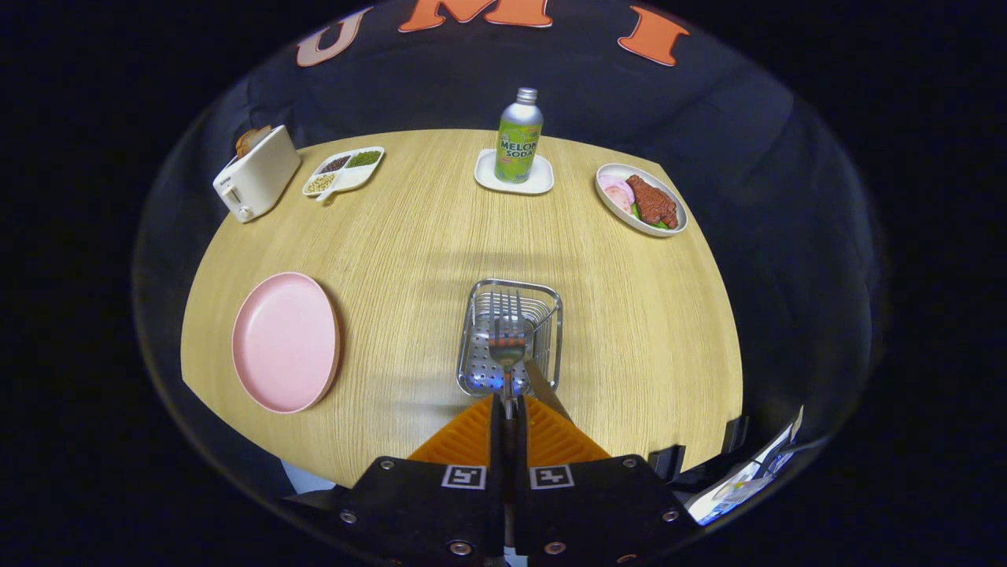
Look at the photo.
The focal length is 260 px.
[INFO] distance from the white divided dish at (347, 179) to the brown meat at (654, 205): 56.5 cm
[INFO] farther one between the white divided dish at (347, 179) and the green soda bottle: the white divided dish
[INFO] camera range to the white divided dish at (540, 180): 40.7 cm
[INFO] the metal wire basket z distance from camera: 24.3 cm
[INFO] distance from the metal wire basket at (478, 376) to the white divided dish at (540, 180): 36.8 cm
